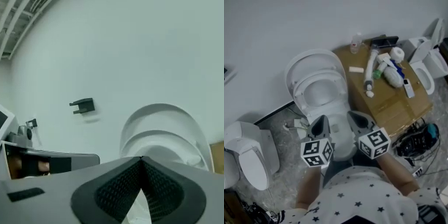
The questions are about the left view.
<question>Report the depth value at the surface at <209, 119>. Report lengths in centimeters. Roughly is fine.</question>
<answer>45 cm.</answer>
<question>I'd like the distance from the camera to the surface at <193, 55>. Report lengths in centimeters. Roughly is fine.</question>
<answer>44 cm.</answer>
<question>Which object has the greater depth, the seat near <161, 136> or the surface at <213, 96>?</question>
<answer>The surface at <213, 96>.</answer>
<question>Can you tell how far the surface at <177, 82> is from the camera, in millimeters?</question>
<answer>516 mm.</answer>
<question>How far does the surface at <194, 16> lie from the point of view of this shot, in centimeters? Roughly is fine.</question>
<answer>38 cm.</answer>
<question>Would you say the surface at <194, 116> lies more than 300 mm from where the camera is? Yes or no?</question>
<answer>Yes.</answer>
